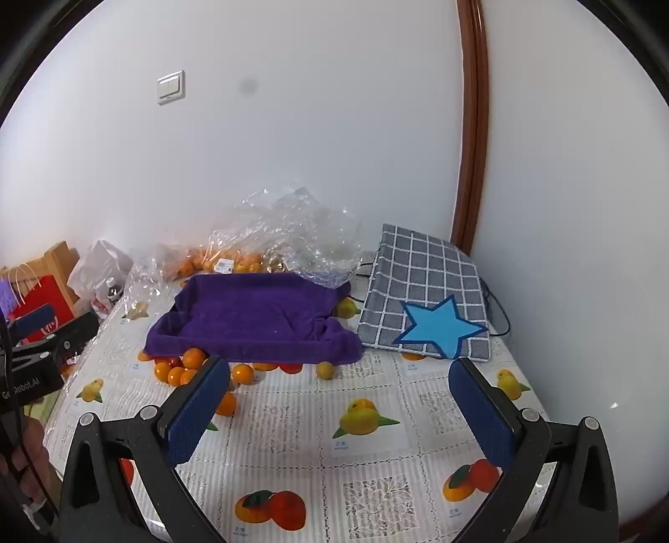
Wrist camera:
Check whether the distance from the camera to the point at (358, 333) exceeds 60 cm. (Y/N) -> N
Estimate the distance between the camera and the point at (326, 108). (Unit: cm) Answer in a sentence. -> It's about 52.8 cm away.
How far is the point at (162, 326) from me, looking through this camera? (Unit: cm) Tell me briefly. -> About 40.3 cm from the camera.
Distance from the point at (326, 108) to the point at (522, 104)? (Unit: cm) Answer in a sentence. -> The distance is about 47.0 cm.
